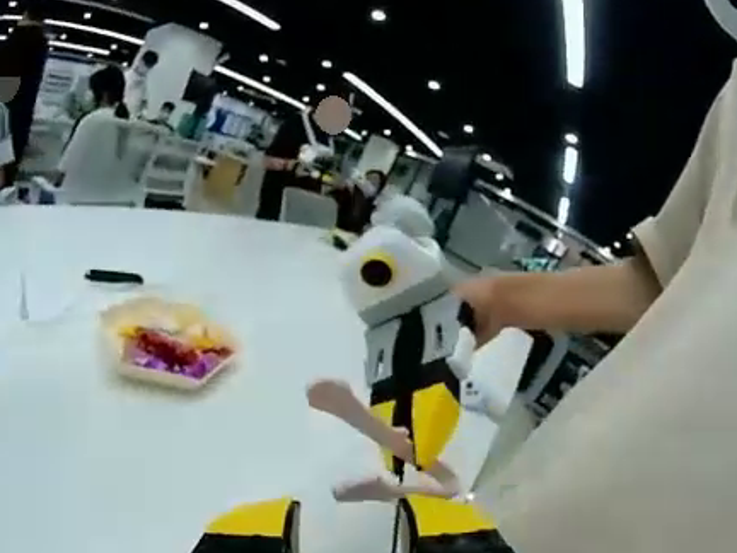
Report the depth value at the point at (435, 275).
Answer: Around 10.1 in.
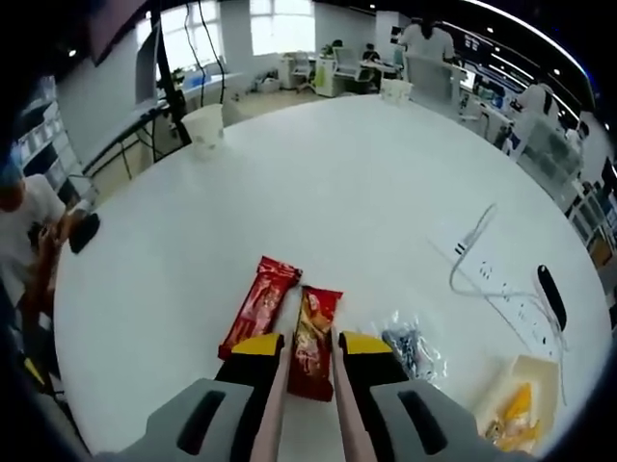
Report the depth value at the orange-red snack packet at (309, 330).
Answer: Around 5.0 in.
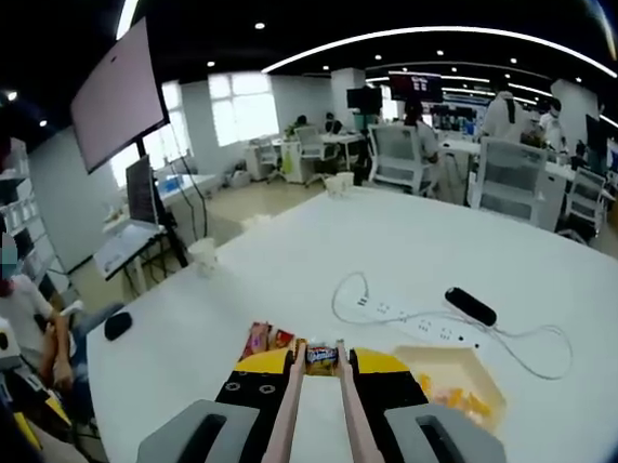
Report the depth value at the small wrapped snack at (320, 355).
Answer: Around 4.2 in.
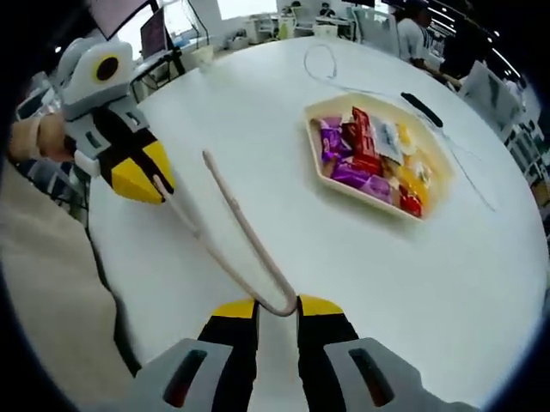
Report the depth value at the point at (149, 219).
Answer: Around 7.9 in.
